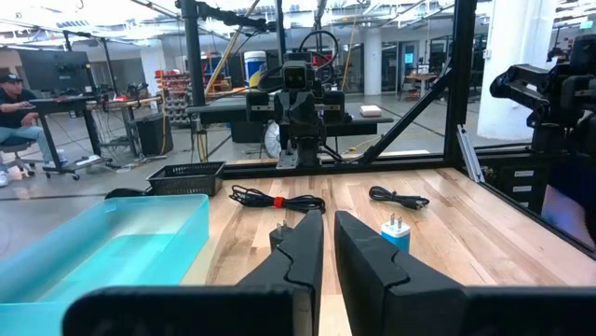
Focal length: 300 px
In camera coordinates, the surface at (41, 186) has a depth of 3.1 m.
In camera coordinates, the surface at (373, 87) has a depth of 4.6 m.
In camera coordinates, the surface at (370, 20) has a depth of 4.4 m.
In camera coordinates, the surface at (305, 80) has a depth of 0.6 m.
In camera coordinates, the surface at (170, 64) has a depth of 4.5 m.
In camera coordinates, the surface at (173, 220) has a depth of 0.5 m.
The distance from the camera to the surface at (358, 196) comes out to 0.6 m.
